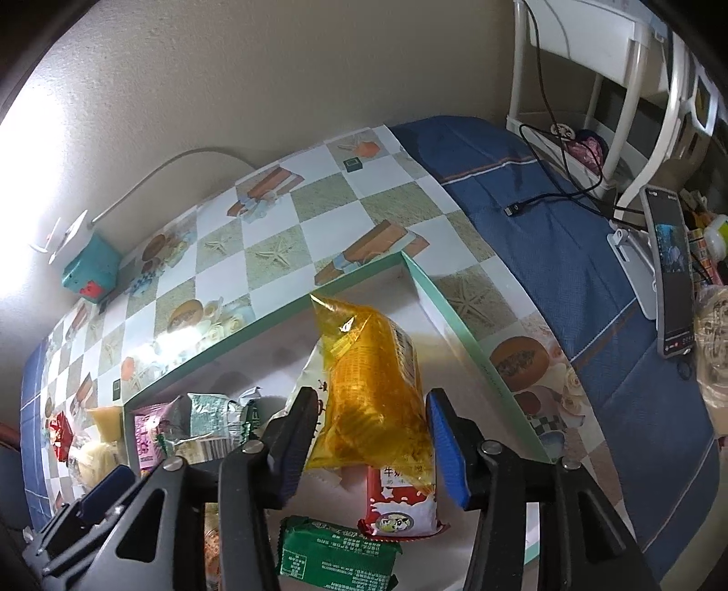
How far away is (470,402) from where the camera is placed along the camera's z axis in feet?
0.581

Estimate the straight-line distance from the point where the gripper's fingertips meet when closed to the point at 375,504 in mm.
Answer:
68

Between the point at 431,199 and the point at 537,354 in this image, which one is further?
the point at 431,199

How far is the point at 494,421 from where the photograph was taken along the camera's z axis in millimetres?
167

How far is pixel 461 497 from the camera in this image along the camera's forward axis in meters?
0.064

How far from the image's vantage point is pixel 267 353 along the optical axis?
0.696 ft

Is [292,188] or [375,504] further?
[292,188]

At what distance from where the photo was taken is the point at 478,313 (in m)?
0.208

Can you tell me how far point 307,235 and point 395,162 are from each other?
145mm

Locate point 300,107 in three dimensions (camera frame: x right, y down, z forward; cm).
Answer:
(-9.3, -28.7, 28.8)

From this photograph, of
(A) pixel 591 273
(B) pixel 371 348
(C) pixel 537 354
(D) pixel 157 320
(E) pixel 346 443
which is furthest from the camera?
(D) pixel 157 320

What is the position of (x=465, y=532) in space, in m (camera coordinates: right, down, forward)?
(0.064, 0.140, 0.137)

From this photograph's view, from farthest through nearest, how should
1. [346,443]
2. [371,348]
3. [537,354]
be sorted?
[537,354]
[371,348]
[346,443]

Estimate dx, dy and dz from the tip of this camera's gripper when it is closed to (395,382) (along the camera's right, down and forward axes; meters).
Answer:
(0.011, -0.007, 0.000)

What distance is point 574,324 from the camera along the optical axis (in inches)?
7.46

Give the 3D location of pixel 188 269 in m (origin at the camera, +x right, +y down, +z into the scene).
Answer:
(-0.214, -0.060, 0.278)

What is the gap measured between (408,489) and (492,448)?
3.36 inches

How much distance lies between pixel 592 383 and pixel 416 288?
166mm

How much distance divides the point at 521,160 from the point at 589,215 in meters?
0.118

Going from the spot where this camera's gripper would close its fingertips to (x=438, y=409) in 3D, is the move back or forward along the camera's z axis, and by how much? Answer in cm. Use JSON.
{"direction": "back", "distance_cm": 3.1}

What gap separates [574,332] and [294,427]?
8.69 inches

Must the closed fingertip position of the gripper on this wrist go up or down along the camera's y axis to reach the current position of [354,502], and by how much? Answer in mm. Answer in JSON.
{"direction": "down", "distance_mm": 83}

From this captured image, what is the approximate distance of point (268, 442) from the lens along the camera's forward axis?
7.9 cm

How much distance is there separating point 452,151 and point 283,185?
222 mm

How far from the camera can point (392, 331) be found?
15.7 centimetres

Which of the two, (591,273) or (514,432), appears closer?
(514,432)

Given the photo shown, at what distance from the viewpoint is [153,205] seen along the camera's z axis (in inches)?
11.76
